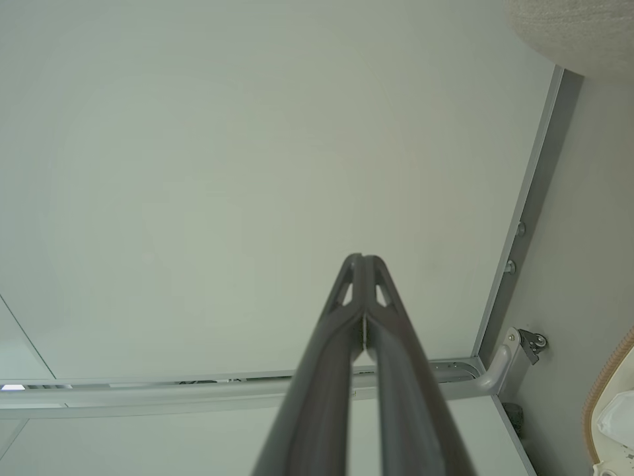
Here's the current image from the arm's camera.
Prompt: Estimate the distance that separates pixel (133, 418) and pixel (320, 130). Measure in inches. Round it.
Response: around 31 inches

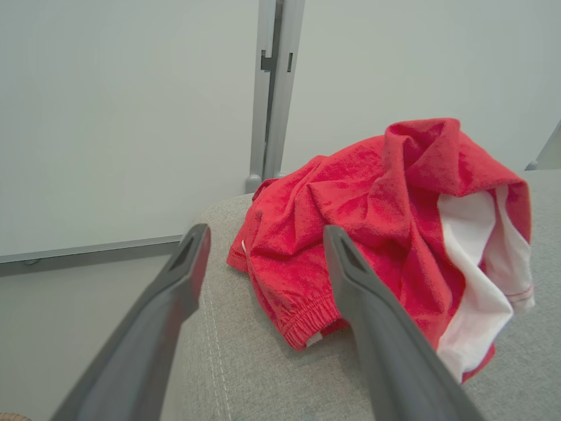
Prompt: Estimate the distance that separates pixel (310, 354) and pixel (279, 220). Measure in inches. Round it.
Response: around 4 inches

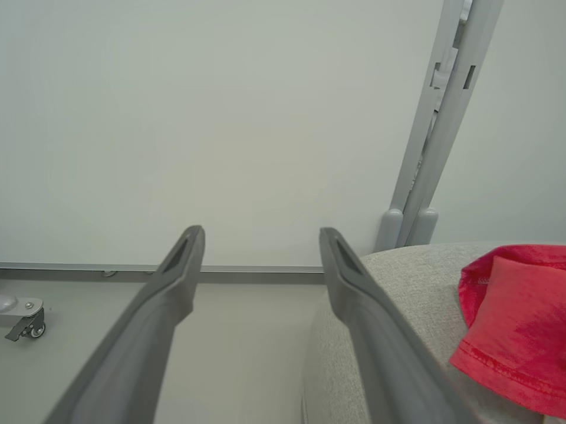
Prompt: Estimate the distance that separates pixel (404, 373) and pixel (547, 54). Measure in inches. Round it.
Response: around 24 inches

